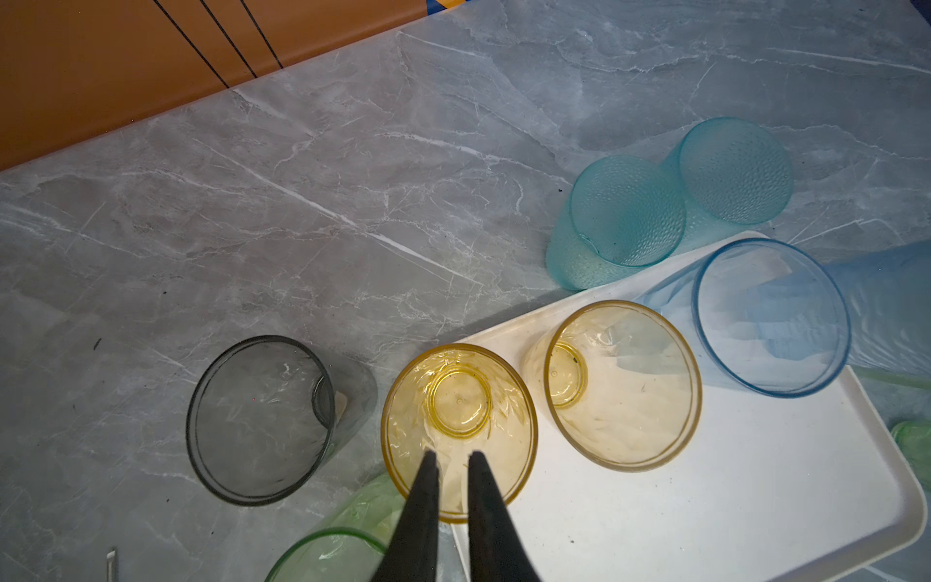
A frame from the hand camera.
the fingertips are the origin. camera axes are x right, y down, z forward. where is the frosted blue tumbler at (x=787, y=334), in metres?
(0.208, -0.022, 0.108)
